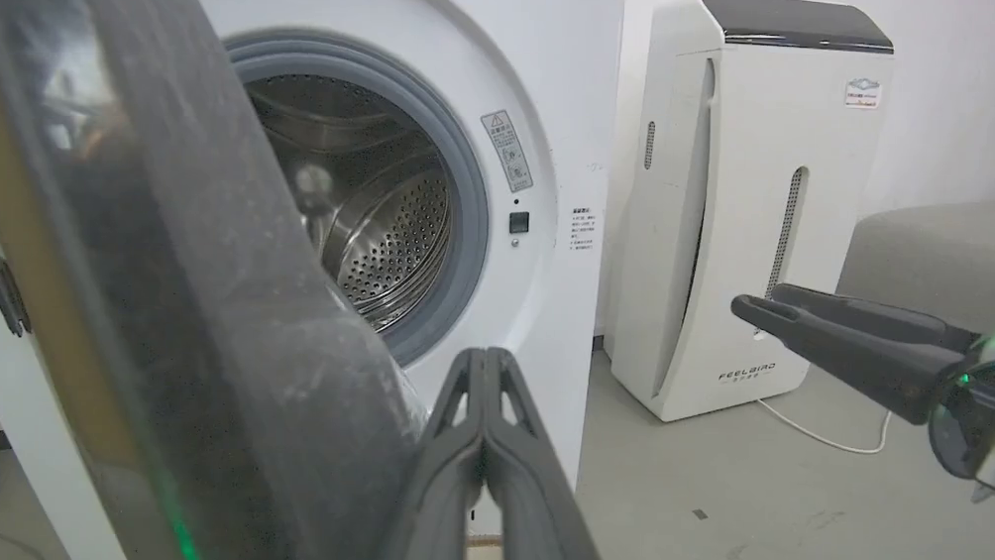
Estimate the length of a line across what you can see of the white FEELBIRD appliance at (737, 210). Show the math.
Real span ≈ 41.1 cm
Edge pixels: (630, 193), (853, 229)
Span in pixels = √((853 − 630)² + (229 − 193)²) = 226 px
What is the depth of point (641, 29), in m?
0.917
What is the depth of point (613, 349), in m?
1.113
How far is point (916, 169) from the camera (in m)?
1.277
